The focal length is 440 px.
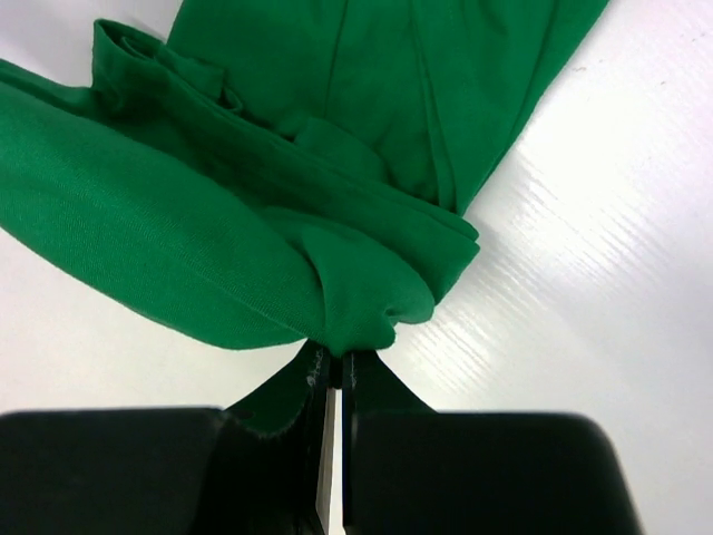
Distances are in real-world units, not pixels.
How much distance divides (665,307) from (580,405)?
0.068m

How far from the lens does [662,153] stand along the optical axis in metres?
0.195

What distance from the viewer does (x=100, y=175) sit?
5.02 inches

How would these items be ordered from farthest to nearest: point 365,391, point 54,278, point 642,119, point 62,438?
point 54,278, point 642,119, point 365,391, point 62,438

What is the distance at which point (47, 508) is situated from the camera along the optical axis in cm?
3.0

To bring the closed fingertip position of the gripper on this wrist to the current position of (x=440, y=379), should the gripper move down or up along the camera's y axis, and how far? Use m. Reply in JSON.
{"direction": "down", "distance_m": 0.044}

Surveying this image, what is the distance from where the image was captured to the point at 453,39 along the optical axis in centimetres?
19.3

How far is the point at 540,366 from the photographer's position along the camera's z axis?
24.0cm

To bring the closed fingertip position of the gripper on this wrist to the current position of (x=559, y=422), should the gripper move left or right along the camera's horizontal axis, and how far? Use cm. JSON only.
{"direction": "right", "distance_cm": 2.0}

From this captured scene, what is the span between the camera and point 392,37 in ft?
0.655

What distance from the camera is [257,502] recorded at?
0.044 meters

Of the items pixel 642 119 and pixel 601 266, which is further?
pixel 601 266

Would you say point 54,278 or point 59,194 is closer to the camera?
point 59,194

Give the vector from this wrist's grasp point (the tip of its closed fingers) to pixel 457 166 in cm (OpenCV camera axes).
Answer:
(5.1, -6.8, 5.6)

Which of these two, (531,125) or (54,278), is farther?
(54,278)

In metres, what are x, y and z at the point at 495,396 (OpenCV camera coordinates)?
(0.078, 0.072, 0.252)

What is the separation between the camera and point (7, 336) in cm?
33.9

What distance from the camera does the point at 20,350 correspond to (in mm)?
340

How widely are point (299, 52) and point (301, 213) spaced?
0.251 feet

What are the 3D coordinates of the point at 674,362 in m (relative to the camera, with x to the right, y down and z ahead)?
(0.161, 0.047, 0.222)

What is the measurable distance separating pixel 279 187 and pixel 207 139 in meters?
0.043

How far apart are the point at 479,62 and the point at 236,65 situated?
4.59 inches

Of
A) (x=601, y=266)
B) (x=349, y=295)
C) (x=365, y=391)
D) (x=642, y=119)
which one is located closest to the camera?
(x=365, y=391)

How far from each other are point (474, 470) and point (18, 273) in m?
0.382

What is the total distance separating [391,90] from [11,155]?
150mm

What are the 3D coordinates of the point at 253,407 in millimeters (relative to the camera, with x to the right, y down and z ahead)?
(-19, 24, 78)

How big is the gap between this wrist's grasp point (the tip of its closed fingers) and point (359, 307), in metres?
0.025
